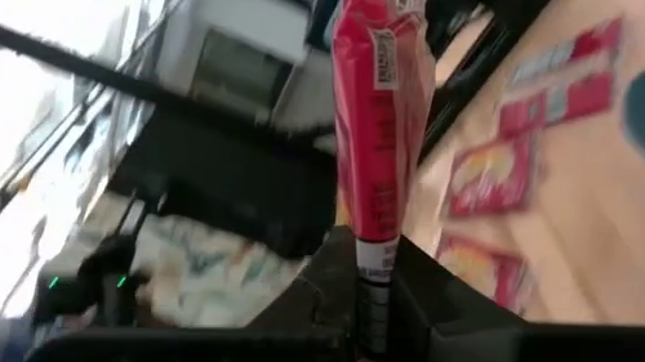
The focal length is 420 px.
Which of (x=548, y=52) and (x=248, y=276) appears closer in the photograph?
(x=548, y=52)

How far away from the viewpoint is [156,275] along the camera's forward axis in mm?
2333

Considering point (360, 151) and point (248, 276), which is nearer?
point (360, 151)

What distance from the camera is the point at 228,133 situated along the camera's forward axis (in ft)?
2.292

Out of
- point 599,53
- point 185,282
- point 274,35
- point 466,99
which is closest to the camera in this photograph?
point 599,53

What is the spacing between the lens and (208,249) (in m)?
2.597

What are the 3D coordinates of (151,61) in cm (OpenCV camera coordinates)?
(-206.4, -144.7, 494.1)

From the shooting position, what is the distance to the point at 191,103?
2.220ft

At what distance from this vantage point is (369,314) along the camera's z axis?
3.25 inches

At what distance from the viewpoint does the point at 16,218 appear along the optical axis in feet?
9.461

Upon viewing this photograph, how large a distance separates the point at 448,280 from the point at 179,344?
0.052m

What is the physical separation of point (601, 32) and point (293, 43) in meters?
4.714

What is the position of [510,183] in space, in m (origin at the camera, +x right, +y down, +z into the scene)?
(0.225, 0.003, 0.506)

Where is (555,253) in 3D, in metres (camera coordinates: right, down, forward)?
(0.234, 0.072, 0.426)

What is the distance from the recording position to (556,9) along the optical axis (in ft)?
1.781

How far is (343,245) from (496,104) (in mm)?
577

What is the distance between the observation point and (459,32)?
75.7 cm

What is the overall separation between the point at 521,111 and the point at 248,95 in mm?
4819

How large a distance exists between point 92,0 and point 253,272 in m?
3.347

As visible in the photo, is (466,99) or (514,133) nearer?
(514,133)

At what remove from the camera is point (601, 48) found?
0.451 m

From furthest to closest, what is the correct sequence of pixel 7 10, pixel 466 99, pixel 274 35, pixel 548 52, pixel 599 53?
pixel 274 35 > pixel 7 10 > pixel 466 99 > pixel 548 52 > pixel 599 53

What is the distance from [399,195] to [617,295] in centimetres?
37.3
